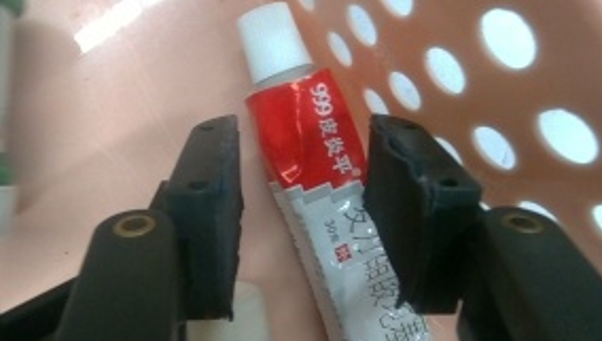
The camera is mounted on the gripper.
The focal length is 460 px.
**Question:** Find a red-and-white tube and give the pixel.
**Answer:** (308, 142)

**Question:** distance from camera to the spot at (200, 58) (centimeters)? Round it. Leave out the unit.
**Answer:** 12

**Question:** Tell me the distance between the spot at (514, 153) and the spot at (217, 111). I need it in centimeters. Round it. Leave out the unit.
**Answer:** 7

